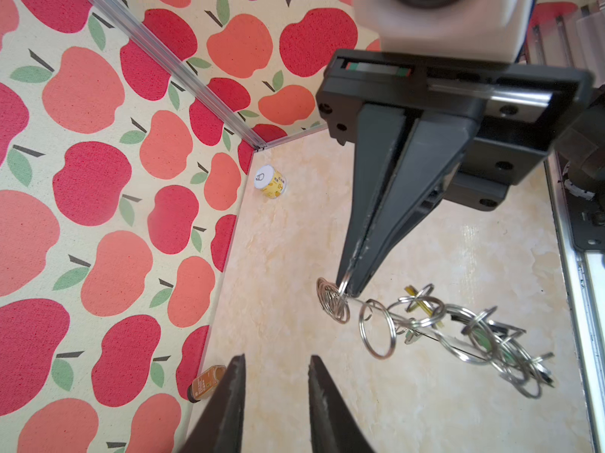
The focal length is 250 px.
<question>How far from the camera would you say the spot at (403, 98) is? No need to be exact.</question>
<answer>Relative to the camera, the spot at (403, 98) sits at a depth of 0.11 m.</answer>
<question>What is the distance between the camera and the spot at (253, 163)? No need to be exact.</question>
<answer>The spot at (253, 163) appears at a camera distance of 0.89 m.</answer>
<question>Between the spot at (11, 167) and the spot at (291, 177), what's closest to the camera?</question>
<answer>Between the spot at (11, 167) and the spot at (291, 177), the one closer to the camera is the spot at (11, 167).</answer>
<question>Tell me how far into the scene the spot at (195, 130) sits, measured from the camera. No need to be exact.</question>
<answer>The spot at (195, 130) appears at a camera distance of 0.75 m.</answer>
<question>How far back from the lens is the spot at (6, 328)? No need to be exact.</question>
<answer>The spot at (6, 328) has a depth from the camera of 0.41 m.</answer>
<question>Any idea how far the spot at (11, 167) is from the spot at (253, 163)? No need to be exact.</question>
<answer>Between the spot at (11, 167) and the spot at (253, 163), the distance is 0.61 m.</answer>
<question>how far away is the spot at (103, 290) from the camera in this shot
No need to be exact.</question>
<answer>Judging by eye, the spot at (103, 290) is 0.54 m from the camera.</answer>
